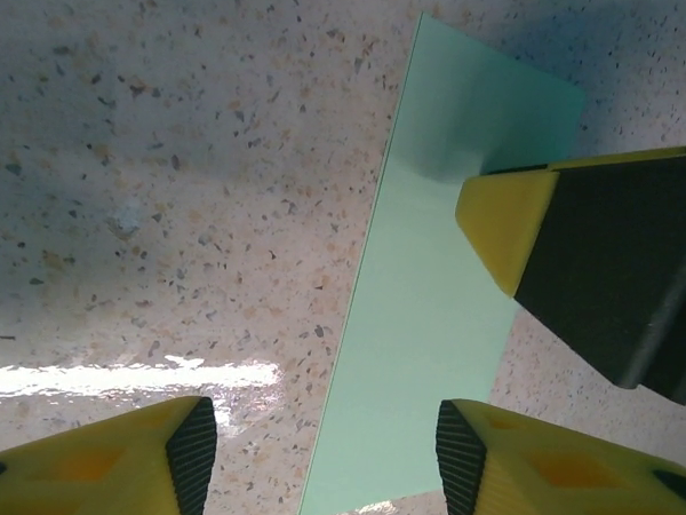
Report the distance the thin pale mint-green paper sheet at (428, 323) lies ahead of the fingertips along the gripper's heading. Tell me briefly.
Around 0.082 meters to go.

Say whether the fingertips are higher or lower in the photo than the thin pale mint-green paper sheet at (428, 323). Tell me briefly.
The fingertips are lower in the photo.

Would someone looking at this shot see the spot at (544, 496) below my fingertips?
Yes.

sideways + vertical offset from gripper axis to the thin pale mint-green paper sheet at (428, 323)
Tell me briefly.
Move 0.041 meters right and 0.034 meters down.

